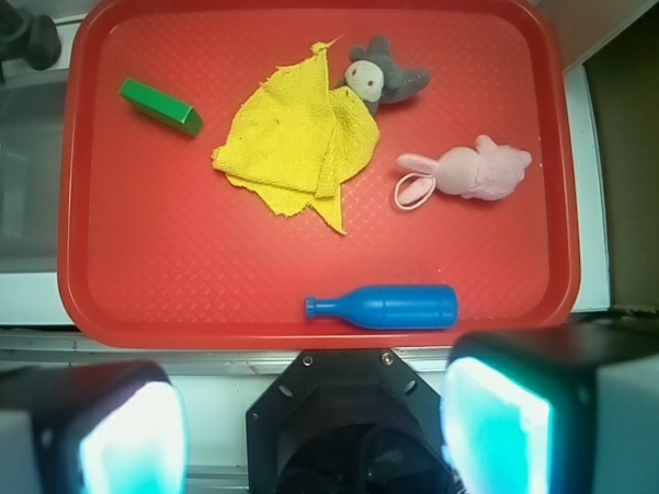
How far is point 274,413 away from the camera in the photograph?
269 mm

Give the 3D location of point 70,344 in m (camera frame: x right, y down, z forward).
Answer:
(-0.211, 0.079, 0.275)

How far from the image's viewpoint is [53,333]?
275 millimetres

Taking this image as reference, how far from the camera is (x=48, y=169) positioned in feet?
0.942

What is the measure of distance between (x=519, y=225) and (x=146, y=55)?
13.45 inches

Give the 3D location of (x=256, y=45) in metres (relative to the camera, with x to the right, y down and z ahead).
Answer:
(-0.061, -0.169, 0.298)

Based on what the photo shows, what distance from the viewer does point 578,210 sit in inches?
11.99

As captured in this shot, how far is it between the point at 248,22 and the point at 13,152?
233mm

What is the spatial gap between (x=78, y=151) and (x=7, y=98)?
0.105m

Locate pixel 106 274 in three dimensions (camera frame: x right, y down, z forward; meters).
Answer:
(-0.177, 0.022, 0.277)

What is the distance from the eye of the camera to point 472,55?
30.8 centimetres

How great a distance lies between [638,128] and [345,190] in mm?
240

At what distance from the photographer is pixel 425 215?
0.293 metres

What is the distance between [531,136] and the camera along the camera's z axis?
0.305 metres

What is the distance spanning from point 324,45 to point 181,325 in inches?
9.54

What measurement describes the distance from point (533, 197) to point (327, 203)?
0.564 ft

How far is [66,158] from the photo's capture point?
271 millimetres

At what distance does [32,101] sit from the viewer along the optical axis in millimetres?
289
